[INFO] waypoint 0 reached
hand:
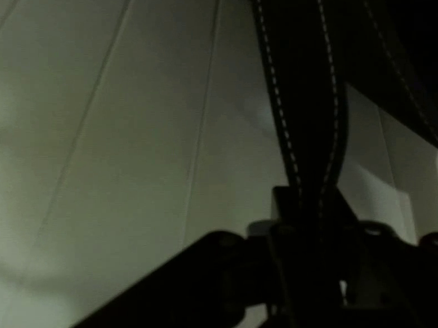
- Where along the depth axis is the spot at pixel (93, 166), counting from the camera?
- 282 mm
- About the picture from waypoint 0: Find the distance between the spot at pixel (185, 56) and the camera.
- 368 mm
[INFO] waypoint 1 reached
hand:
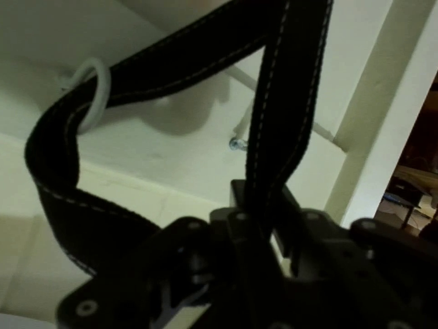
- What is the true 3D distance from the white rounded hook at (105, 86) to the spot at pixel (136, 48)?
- 54 mm
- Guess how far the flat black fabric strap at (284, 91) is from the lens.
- 134 mm
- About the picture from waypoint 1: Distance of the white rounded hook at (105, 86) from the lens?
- 145 mm
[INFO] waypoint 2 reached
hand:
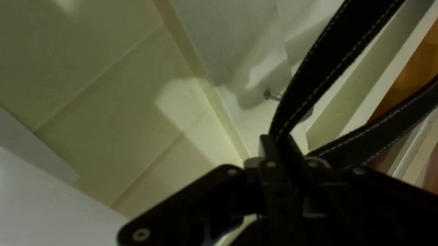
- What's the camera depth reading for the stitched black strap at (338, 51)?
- 140 mm
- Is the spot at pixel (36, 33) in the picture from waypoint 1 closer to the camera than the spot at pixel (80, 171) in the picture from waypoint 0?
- yes
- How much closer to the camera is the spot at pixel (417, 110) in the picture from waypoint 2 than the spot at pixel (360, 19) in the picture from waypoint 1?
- 152 mm
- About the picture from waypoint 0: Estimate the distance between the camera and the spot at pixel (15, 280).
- 227 mm
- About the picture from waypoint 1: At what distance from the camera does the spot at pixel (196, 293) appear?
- 119 mm
